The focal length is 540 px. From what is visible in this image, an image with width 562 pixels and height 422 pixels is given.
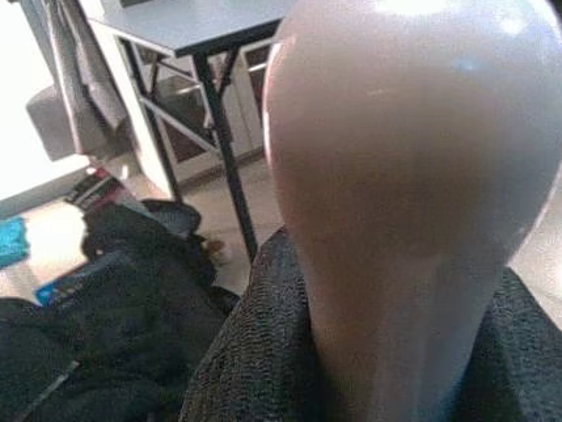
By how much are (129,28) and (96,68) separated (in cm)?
81.0

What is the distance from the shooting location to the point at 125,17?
1250mm

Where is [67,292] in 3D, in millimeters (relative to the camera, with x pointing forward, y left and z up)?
(1106, 420, -163)

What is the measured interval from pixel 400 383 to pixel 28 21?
2.074 meters

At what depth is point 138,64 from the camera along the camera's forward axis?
1.448 m

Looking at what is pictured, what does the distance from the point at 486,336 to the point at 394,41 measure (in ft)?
0.123

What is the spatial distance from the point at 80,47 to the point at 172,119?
31.12 inches

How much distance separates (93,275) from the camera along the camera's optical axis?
1.133 m

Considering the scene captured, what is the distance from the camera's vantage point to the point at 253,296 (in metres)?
0.072

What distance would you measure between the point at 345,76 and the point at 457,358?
0.034m

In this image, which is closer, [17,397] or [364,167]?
[364,167]

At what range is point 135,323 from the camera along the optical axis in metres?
0.954

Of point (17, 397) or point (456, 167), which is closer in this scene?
point (456, 167)

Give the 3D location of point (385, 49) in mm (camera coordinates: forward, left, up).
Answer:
(52, -10, 16)

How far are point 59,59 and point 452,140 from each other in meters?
1.989

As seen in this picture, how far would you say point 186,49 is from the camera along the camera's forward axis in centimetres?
86.6

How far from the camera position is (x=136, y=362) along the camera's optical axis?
2.816 ft

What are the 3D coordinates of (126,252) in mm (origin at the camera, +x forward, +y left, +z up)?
(1186, 328, -89)

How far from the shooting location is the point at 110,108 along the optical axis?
1.881 m

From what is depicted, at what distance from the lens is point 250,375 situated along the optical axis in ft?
0.200

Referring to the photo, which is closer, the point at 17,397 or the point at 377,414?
the point at 377,414
